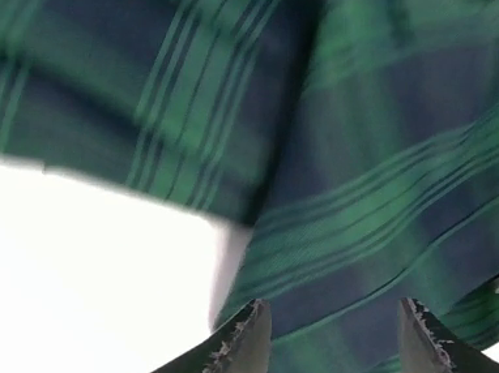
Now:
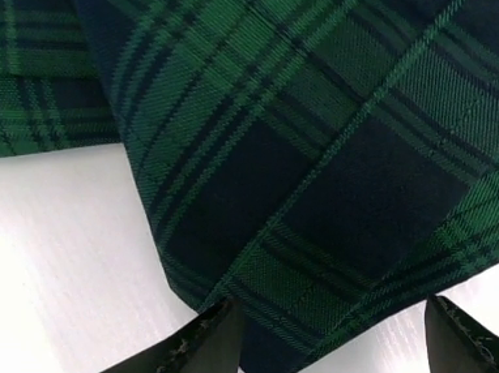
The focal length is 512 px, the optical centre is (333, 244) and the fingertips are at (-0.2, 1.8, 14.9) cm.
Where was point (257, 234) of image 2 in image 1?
[314, 324]
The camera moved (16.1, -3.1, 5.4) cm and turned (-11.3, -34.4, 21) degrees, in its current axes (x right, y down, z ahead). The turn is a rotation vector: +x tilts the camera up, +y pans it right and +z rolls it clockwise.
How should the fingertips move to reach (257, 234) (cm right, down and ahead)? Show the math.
Match in image 1: (314, 324)
Lens distortion: small
With the camera's turn undone = (314, 324) rotated by (11.3, 34.4, -21) degrees = (665, 164)
Parallax in x = 665 - 257 = 408 px
Pixels from centre = 665 - 333 = 332 px
Depth = (focal length * move right - pixels from centre * move ahead) / parallax = (512 * 16.1 - 332 * 5.4) / 408 = (8243.2 - 1792.8) / 408 = 6450.4 / 408 = 15.8 cm
Right of the camera = (x - centre x) * depth / focal length = (257 - 333) * 15.8 / 512 = -2.3 cm
Down from the camera = (y - centre y) * depth / focal length = (234 - 244) * 15.8 / 512 = -0.3 cm
Offset = (right, down, depth) - fingertips = (-2.3, -0.3, 15.8) - (-0.2, 1.8, 14.9) = (-2.1, -2.1, 0.9) cm
Between the fingers? no
